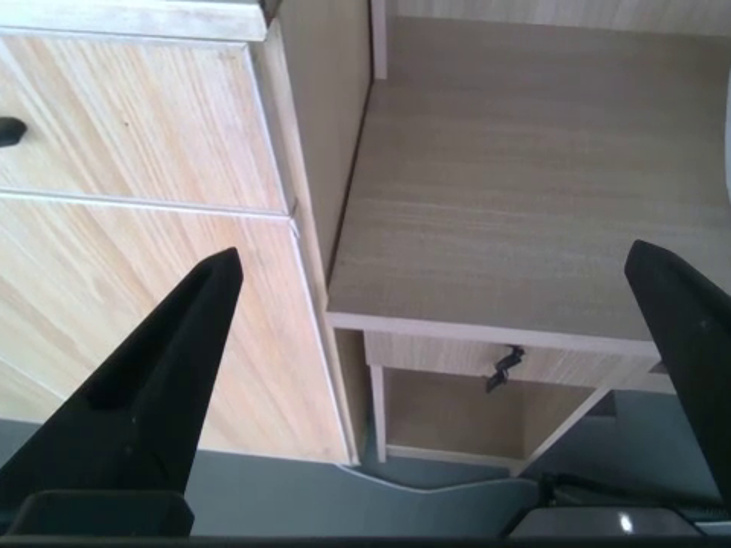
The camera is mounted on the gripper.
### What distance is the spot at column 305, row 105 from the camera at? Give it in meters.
0.321 m

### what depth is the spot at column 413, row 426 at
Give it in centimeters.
96.9 cm

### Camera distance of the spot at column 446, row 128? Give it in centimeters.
56.7 cm

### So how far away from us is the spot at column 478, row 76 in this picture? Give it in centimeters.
61.9 cm

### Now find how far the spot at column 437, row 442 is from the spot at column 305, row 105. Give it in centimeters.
78.4 cm

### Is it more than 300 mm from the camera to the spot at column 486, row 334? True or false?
true

